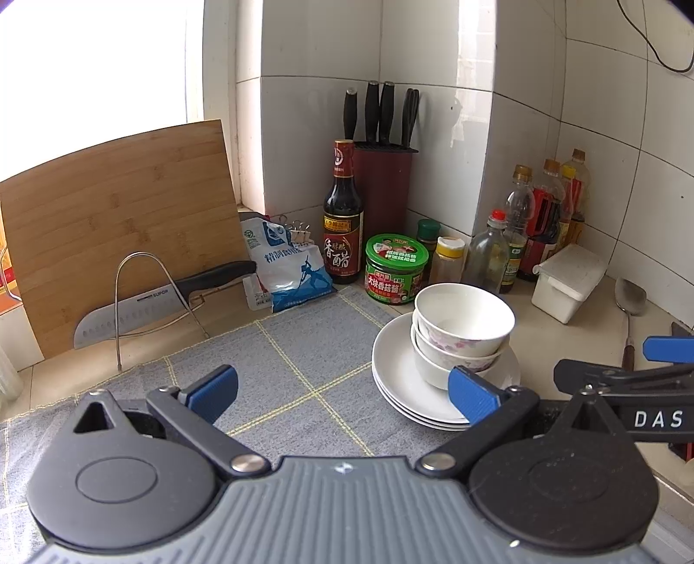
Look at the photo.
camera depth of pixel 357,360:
0.417 meters
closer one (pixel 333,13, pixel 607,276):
pixel 333,13
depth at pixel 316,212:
0.608 meters
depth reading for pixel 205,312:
0.490 meters
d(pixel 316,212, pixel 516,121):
0.415 meters
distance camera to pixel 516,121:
0.456 meters
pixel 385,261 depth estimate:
0.486 meters
